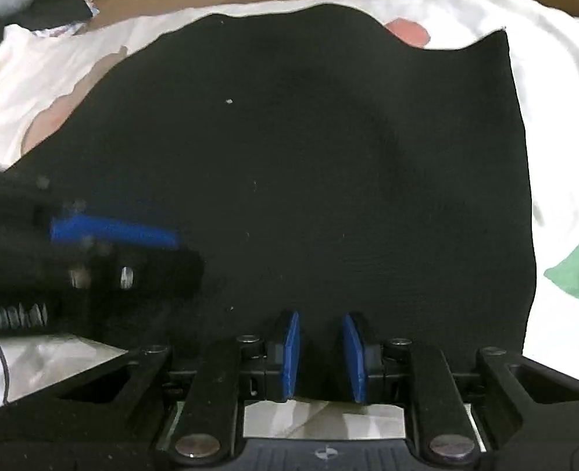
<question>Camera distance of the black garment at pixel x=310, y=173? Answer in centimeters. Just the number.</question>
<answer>21.4</answer>
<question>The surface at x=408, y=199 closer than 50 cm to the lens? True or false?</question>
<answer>True</answer>
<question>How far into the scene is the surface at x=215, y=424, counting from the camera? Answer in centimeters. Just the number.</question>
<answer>6.4</answer>
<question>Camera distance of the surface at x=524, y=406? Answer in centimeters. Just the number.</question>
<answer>6.1</answer>
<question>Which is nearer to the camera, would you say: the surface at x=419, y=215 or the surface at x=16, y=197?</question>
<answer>surface at x=16, y=197</answer>
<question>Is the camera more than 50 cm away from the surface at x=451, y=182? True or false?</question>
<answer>False</answer>
